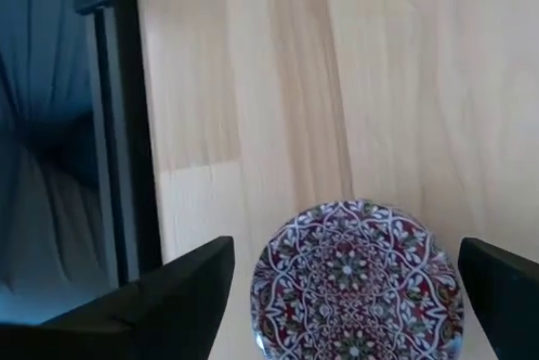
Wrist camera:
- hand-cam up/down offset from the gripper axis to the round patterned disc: Down 0.5 centimeters.
